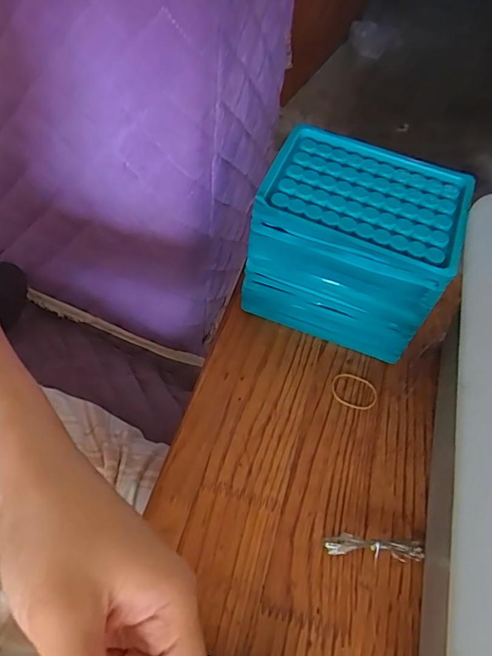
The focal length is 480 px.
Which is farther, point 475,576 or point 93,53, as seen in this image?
point 93,53

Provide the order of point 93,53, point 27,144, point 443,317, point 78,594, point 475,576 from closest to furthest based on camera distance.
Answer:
point 78,594
point 475,576
point 93,53
point 27,144
point 443,317

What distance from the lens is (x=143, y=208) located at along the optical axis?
36.7 cm

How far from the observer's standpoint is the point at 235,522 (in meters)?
0.31

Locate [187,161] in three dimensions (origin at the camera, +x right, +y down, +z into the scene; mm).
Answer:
(-40, -116, 333)

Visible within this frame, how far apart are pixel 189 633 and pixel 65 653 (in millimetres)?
41

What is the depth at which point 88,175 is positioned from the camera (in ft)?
1.19

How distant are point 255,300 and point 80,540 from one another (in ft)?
0.77

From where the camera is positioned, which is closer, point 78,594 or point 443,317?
point 78,594

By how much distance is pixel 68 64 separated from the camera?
307 millimetres

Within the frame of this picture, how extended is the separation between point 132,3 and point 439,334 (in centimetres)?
31.7

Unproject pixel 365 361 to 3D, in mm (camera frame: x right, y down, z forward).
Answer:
(95, 26, 382)

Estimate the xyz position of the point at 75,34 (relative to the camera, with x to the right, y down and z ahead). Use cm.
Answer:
(-10.4, -17.9, 29.3)

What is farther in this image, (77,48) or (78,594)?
(77,48)

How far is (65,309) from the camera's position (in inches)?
19.22

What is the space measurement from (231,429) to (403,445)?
0.403 feet

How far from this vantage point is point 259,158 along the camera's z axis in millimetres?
462

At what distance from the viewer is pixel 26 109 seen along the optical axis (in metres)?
0.34

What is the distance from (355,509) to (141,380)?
25.2cm

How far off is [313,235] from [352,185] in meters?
0.05

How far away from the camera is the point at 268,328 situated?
39.1 cm

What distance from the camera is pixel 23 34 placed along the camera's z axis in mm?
304

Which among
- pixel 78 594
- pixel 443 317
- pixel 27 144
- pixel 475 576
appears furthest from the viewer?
pixel 443 317
